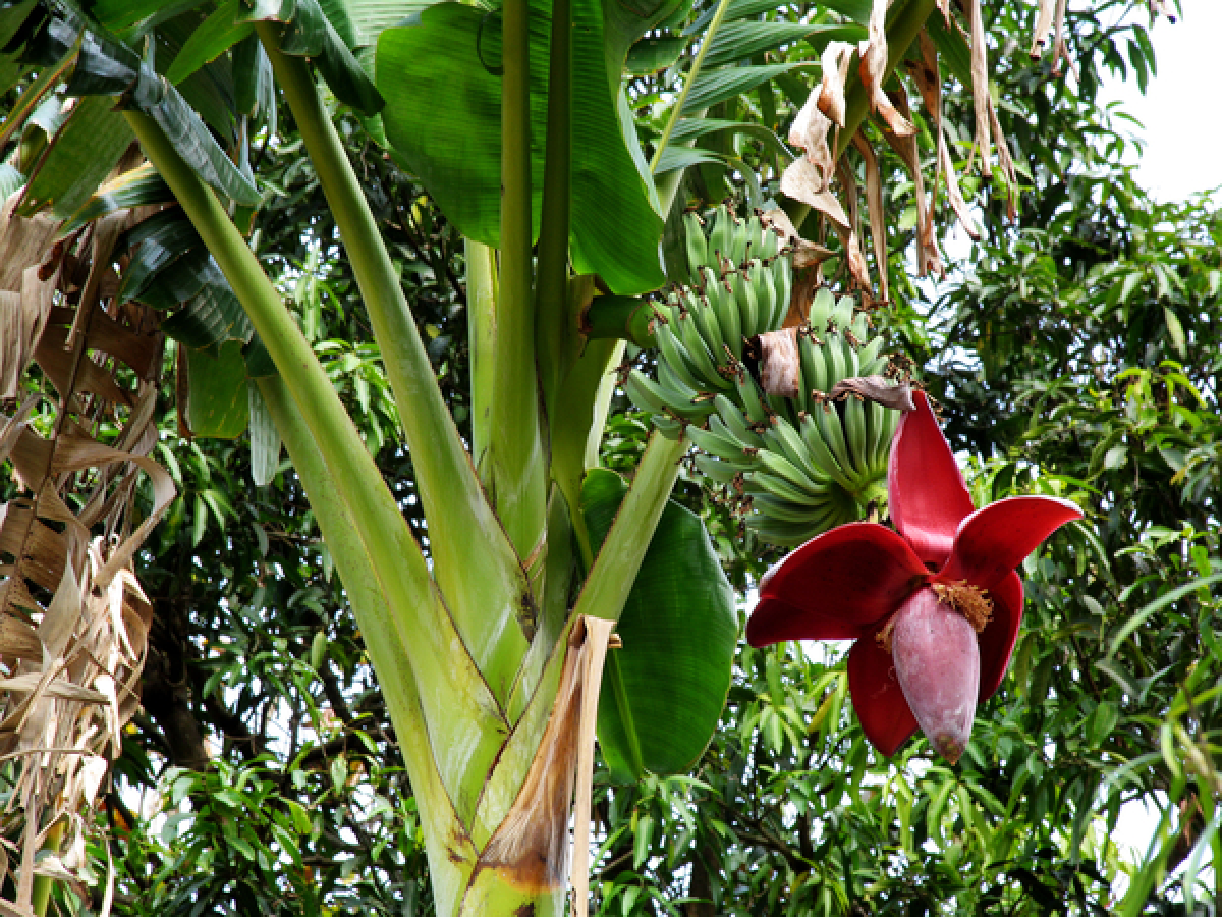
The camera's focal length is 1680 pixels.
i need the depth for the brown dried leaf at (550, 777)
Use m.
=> 2.3
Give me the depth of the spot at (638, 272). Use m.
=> 2.8
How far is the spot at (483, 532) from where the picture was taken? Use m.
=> 2.6
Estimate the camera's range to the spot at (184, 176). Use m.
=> 2.6
